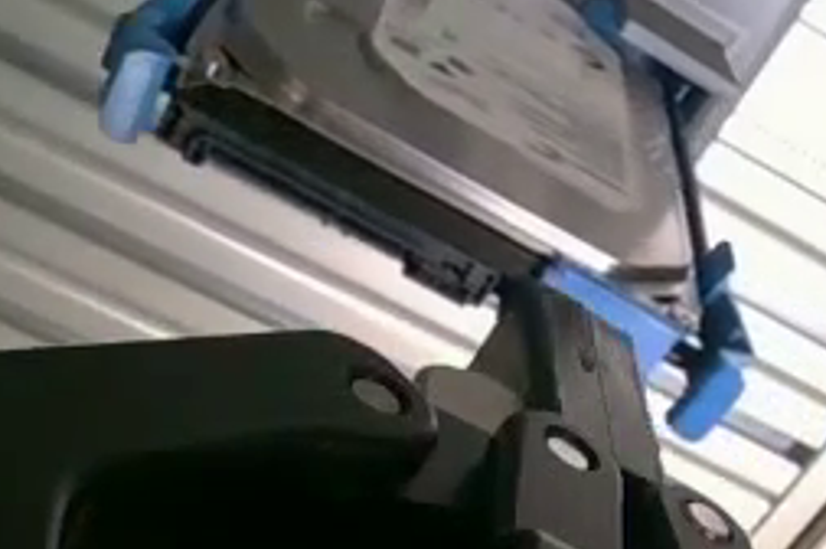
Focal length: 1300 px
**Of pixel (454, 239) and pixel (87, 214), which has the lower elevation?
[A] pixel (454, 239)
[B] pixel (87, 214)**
[B] pixel (87, 214)

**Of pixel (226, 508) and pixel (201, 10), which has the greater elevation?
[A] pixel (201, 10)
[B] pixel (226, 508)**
[B] pixel (226, 508)

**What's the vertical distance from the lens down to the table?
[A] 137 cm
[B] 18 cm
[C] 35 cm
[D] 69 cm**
[C] 35 cm

